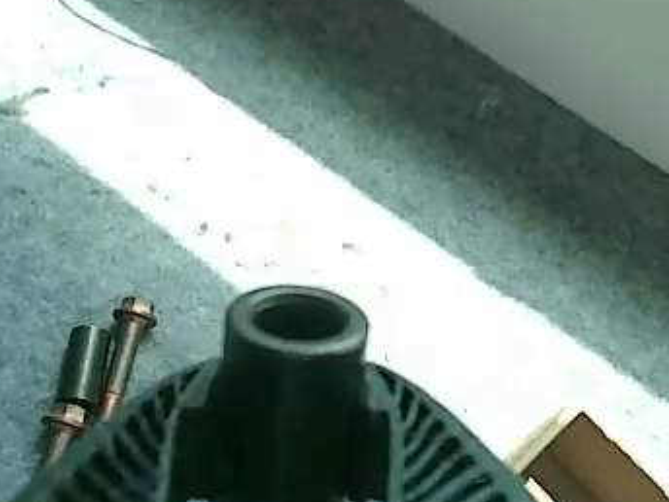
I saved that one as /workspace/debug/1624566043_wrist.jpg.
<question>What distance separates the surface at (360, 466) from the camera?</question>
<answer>I'd estimate 11.8 cm.</answer>
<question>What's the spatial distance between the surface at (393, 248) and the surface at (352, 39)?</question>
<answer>14.3 cm or so.</answer>
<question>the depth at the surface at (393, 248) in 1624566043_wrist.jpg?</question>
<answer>Roughly 46.0 cm.</answer>
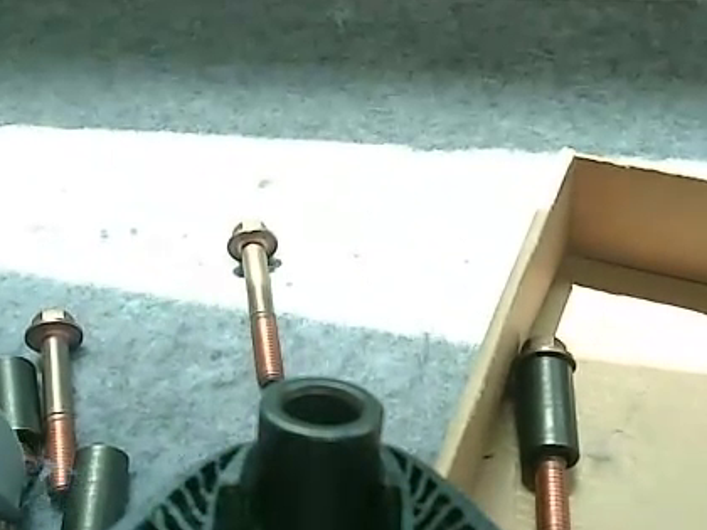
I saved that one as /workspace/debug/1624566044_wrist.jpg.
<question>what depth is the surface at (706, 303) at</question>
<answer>It's roughly 28.0 cm from the lens.</answer>
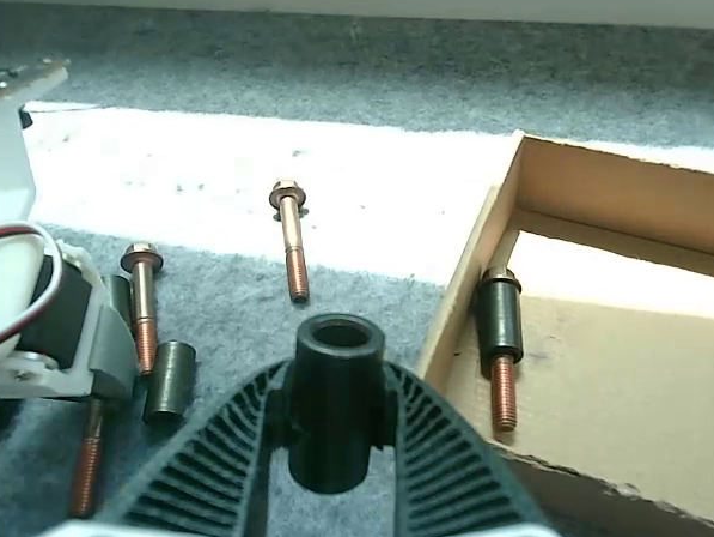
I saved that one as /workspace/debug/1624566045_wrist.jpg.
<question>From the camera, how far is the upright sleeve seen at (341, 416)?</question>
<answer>It's roughly 10.7 cm from the lens.</answer>
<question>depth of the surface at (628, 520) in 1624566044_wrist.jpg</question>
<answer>The surface at (628, 520) in 1624566044_wrist.jpg sits about 22.5 cm away.</answer>
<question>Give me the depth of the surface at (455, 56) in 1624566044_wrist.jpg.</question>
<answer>I'd say 41.0 cm.</answer>
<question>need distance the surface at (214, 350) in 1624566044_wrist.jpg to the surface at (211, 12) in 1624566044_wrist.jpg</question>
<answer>Best guess: 25.6 cm.</answer>
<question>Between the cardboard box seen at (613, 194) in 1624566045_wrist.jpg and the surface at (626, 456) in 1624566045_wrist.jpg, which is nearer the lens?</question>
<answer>The surface at (626, 456) in 1624566045_wrist.jpg is closer.</answer>
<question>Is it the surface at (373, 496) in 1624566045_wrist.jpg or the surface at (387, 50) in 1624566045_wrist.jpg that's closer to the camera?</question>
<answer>Closer: the surface at (373, 496) in 1624566045_wrist.jpg</answer>
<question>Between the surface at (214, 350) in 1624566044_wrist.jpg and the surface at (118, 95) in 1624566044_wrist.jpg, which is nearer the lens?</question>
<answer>The surface at (214, 350) in 1624566044_wrist.jpg, I think.</answer>
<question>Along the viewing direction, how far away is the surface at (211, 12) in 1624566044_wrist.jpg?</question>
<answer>Maybe 46.3 cm.</answer>
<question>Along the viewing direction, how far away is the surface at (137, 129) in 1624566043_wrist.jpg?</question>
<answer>The depth is 45.8 cm.</answer>
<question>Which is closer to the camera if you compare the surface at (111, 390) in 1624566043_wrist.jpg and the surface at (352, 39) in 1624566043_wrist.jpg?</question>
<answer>the surface at (111, 390) in 1624566043_wrist.jpg</answer>
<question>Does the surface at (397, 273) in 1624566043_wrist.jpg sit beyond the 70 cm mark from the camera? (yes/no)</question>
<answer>no</answer>
